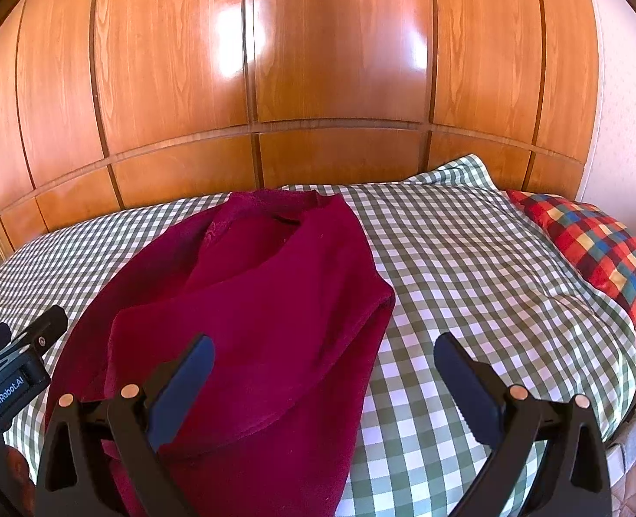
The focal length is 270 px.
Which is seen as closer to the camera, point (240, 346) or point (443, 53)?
point (240, 346)

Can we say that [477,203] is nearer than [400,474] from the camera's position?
No

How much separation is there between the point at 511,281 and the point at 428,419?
26.3 cm

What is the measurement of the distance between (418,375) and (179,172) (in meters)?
0.630

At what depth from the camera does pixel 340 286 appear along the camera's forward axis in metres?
0.277

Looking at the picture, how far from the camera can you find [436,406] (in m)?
0.195

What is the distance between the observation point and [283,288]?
23.8 cm

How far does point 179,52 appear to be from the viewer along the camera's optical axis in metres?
0.393

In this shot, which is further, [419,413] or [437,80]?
[437,80]

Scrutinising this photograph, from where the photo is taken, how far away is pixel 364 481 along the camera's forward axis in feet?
0.489

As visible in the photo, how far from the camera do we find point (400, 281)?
33.1 cm

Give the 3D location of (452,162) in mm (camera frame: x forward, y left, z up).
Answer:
(595, -339, 245)

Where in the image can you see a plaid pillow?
(596, 240)

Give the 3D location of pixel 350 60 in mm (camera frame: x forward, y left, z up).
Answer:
(449, -65, 411)

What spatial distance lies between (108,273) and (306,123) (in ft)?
1.599

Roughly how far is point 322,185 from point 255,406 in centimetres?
47.7

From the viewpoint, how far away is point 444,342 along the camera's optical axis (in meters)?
0.094

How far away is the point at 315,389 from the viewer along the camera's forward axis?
0.670 feet

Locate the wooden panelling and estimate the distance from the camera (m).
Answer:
[323,80], 0.475 m
